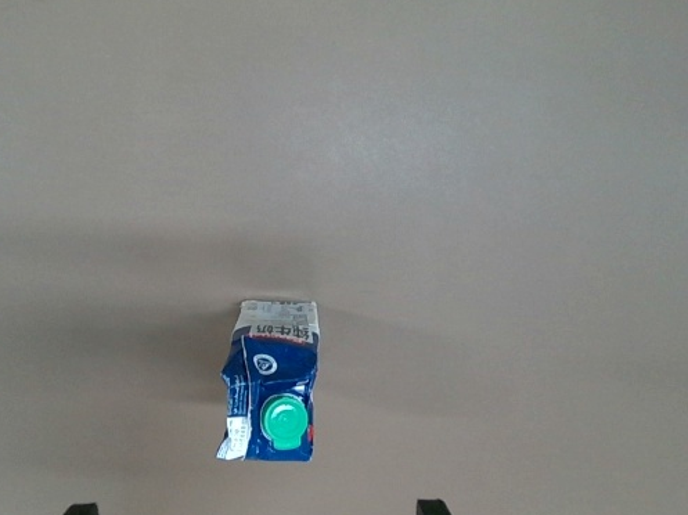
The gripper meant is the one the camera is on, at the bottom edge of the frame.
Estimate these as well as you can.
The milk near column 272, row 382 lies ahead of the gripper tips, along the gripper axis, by 7.8 in.
